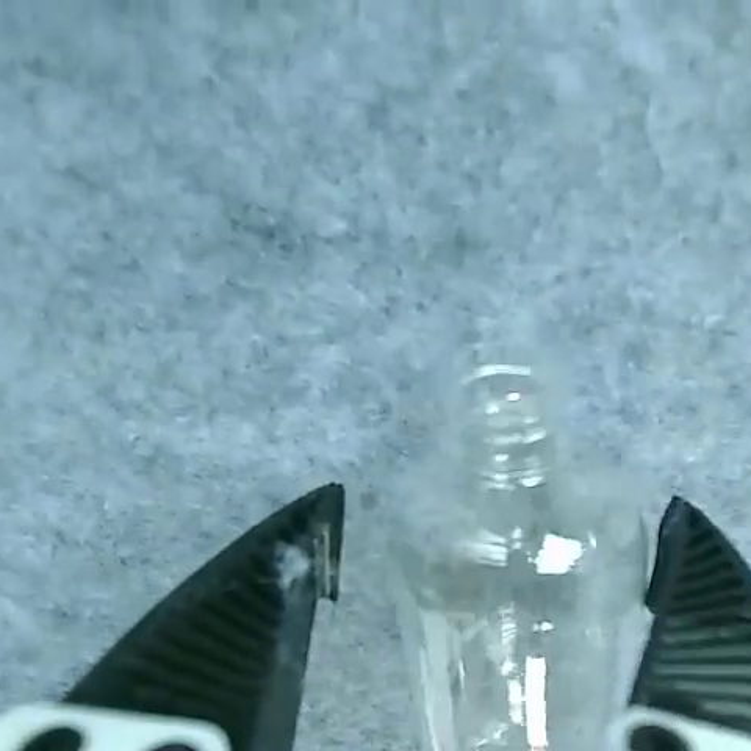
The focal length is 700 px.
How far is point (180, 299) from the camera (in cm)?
12.2
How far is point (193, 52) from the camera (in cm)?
10.3
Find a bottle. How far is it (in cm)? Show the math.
Position in the image: (515, 578)
Opposite edges: (393, 556), (645, 556)
Apparent span = 645 - 393 = 252 px
Physical span ≈ 4.8 cm
Distance = focal length · physical span / apparent span = 700 · 4.8 / 252 = 13.3 cm
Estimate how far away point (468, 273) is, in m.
0.115
